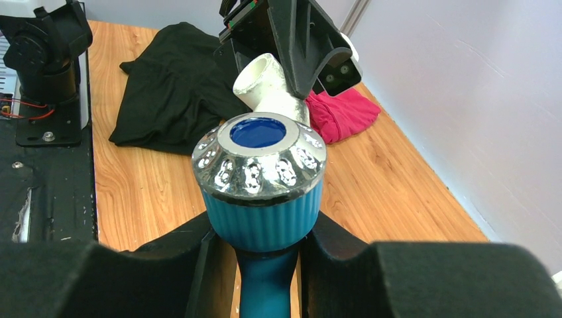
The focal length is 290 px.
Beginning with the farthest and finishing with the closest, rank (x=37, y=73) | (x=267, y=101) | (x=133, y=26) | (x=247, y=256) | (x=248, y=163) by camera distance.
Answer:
(x=133, y=26) > (x=37, y=73) > (x=267, y=101) > (x=247, y=256) > (x=248, y=163)

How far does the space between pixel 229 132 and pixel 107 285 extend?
4.9 centimetres

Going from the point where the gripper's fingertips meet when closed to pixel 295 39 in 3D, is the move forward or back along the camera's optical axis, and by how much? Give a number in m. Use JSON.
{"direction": "forward", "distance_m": 0.047}

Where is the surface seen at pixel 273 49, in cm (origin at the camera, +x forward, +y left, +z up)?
(23.0, 0.4, 8.8)

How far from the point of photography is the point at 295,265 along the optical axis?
0.289ft

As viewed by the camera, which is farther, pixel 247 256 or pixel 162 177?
pixel 162 177

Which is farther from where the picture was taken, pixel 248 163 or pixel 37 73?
pixel 37 73

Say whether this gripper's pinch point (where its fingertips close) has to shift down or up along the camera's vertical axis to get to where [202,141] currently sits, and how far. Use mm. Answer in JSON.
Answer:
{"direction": "up", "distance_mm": 24}

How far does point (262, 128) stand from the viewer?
81mm

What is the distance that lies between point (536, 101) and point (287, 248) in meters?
0.694

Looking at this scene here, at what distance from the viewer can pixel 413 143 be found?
769mm

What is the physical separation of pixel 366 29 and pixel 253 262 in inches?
37.10

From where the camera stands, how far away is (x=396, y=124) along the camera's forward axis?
0.811m

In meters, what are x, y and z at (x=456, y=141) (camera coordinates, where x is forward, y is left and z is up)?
(0.679, -0.428, 0.039)

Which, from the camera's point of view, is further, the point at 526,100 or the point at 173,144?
the point at 526,100

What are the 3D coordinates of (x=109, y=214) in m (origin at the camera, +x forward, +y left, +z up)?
(0.359, 0.214, -0.073)

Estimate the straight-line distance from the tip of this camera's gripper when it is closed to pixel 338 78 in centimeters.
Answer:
20.1

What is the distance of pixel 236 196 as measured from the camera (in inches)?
2.66

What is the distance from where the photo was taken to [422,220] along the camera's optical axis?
1.881 feet

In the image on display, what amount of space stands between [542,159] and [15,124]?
34.95 inches

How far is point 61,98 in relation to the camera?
409mm

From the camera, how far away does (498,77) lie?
60.1cm

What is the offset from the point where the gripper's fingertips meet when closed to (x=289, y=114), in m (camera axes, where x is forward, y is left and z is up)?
(0.016, -0.012, 0.044)

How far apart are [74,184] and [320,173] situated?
401 mm

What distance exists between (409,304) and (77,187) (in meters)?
0.433

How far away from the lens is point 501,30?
1.939 feet

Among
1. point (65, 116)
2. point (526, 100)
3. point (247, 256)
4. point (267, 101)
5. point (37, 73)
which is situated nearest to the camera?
point (247, 256)
